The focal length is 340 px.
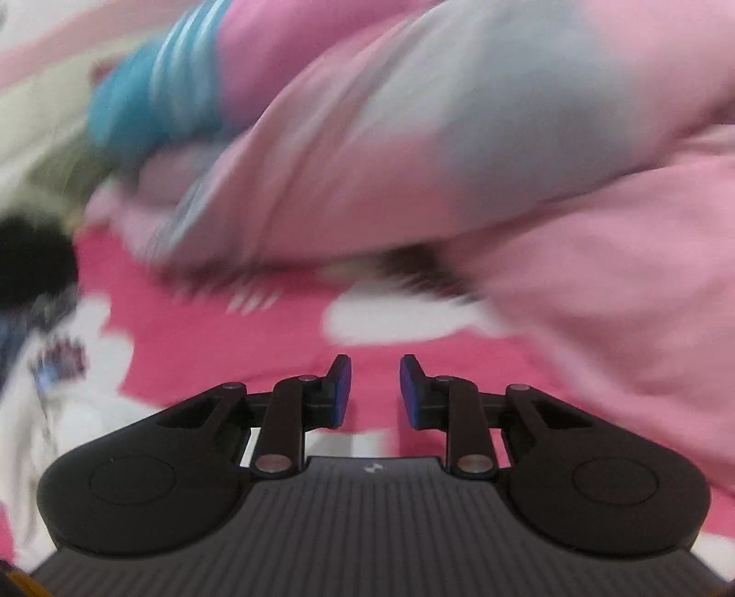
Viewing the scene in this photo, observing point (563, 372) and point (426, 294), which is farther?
point (426, 294)

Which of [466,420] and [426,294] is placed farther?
[426,294]

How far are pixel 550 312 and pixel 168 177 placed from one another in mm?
314

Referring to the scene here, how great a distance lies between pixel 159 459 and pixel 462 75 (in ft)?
0.563

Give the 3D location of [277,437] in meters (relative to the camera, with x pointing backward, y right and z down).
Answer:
(-0.065, -0.020, 0.032)

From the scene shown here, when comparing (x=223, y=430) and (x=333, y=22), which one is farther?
(x=333, y=22)

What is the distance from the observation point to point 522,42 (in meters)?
0.116

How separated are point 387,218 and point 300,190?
0.051 m

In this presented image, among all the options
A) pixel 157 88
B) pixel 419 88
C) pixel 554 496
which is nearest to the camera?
pixel 554 496

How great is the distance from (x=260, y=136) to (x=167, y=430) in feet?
0.485

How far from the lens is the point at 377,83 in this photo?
140mm

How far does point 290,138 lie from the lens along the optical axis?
161 mm

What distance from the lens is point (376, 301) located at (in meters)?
0.240

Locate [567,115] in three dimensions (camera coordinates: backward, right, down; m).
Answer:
(-0.125, 0.089, -0.079)

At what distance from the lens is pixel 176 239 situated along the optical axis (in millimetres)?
222

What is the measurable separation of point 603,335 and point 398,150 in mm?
138

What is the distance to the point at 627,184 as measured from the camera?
5.51 inches

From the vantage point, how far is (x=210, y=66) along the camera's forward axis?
188mm

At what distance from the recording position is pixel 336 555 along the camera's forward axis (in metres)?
0.037

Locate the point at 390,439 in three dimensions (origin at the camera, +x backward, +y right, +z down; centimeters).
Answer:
(-16.1, 0.9, 7.6)

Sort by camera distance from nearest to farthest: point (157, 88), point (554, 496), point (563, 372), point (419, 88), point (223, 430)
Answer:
point (554, 496) → point (223, 430) → point (419, 88) → point (563, 372) → point (157, 88)

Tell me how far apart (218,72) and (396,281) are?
0.206 meters

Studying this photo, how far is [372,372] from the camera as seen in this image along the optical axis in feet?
0.637
